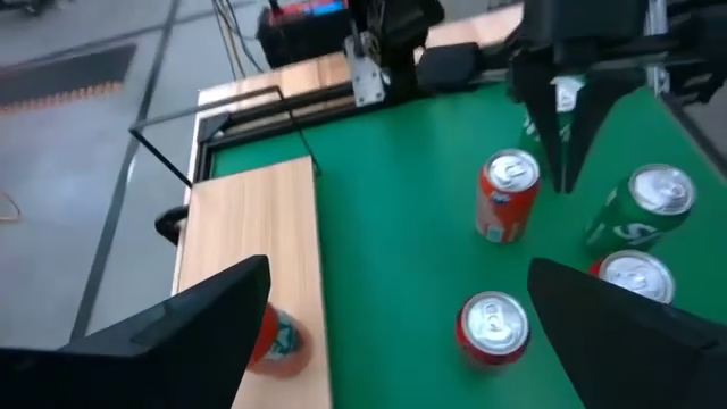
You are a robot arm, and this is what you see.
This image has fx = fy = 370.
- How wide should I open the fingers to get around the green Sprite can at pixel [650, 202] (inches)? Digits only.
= 2.5
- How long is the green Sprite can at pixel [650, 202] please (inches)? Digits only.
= 5.1
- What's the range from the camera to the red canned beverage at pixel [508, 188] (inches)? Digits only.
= 15.0
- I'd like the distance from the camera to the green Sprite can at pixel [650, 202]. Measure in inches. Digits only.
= 13.4
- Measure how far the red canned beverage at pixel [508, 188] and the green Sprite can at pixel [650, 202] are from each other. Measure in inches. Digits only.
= 5.0
